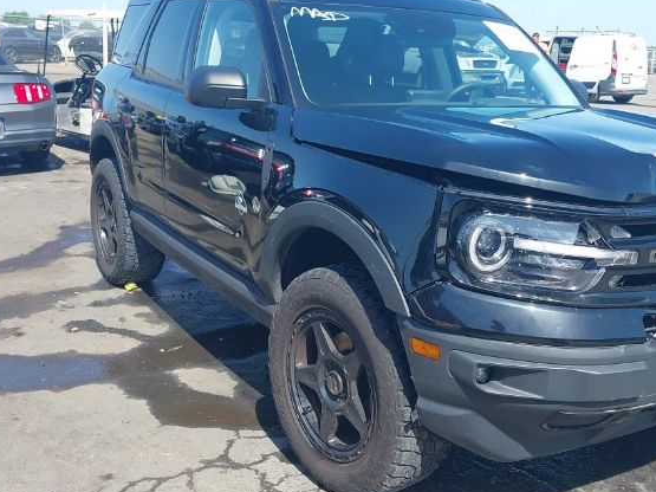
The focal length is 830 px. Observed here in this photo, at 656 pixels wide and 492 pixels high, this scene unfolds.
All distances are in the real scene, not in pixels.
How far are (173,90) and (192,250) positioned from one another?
3.00 feet

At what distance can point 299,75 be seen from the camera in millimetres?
3689

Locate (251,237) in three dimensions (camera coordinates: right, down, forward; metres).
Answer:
(-0.34, -0.04, 3.77)

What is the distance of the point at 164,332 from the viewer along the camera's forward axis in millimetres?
5276

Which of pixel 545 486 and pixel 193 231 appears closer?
pixel 545 486

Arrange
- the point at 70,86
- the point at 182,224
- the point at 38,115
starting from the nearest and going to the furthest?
the point at 182,224
the point at 38,115
the point at 70,86

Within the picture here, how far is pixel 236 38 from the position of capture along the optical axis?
4.18 meters

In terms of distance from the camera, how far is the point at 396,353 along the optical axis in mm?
2900

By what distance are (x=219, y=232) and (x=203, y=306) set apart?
1.74 metres

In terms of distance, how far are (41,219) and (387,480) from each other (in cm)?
632

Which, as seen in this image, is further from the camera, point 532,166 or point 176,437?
point 176,437

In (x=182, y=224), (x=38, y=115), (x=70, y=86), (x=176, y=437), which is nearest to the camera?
(x=176, y=437)

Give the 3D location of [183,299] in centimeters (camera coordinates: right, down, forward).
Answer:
(-100, 37, 593)

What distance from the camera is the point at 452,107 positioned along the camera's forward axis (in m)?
3.69

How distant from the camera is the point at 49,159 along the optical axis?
40.5 feet

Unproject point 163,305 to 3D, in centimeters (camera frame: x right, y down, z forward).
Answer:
(-112, 41, 581)

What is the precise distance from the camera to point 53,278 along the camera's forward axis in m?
6.47

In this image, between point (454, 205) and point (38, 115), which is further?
point (38, 115)

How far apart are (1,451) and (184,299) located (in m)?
2.21

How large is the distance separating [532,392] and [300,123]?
1.51 m

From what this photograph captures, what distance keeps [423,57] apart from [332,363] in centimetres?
168

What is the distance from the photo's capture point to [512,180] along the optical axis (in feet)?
8.45

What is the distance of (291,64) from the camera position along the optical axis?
371cm
